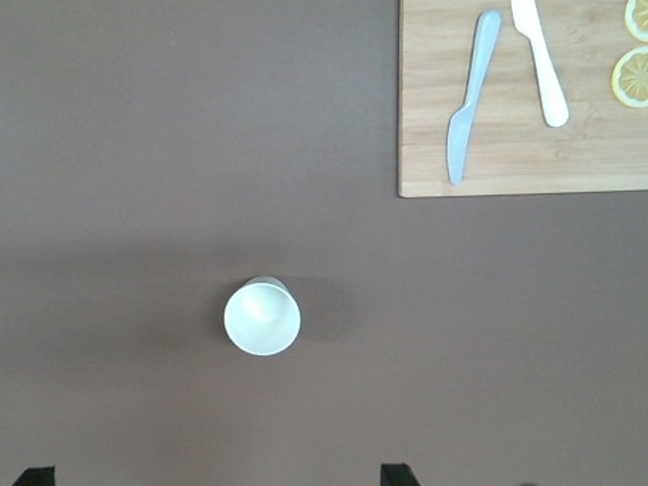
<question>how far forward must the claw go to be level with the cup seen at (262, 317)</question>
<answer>40.4 cm</answer>
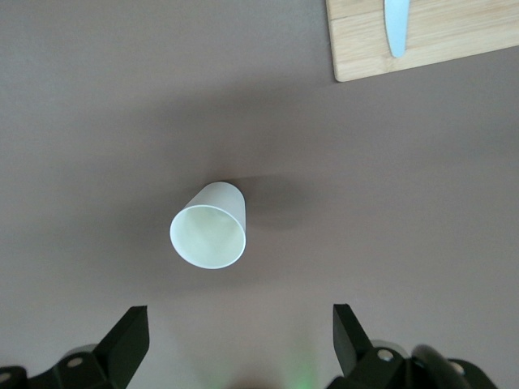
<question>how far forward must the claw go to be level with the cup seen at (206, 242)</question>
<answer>18.3 cm</answer>
